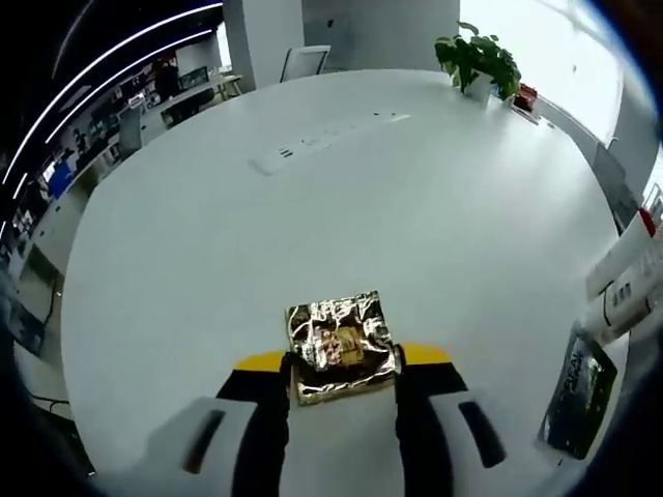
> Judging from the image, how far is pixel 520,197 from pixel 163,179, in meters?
0.543 m.
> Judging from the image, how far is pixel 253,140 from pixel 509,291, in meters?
0.386 m.
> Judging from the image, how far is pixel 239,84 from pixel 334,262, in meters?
2.940 m.
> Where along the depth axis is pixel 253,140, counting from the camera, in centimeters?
30.5 cm.
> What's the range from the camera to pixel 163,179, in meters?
0.272 m.
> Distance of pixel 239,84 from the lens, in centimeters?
193.6 cm.
